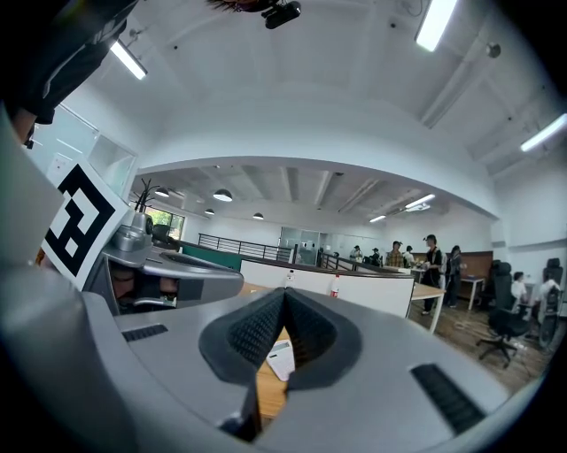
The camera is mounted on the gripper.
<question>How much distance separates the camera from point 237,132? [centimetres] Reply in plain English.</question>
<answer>Point 237,132 is at a depth of 156.3 cm.</answer>
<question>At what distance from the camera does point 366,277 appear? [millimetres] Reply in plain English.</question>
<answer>Relative to the camera, point 366,277 sits at a depth of 1062 mm.</answer>
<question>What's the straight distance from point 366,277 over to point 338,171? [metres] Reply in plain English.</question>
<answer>The straight-line distance between point 366,277 and point 338,171 is 1.203 m.</answer>
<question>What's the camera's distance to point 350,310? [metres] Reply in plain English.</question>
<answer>Measured from the camera, point 350,310 is 0.068 m away.</answer>
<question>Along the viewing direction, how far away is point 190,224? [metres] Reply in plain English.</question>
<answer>The range from the camera to point 190,224 is 5.218 m.</answer>
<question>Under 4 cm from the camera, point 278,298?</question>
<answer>No.</answer>
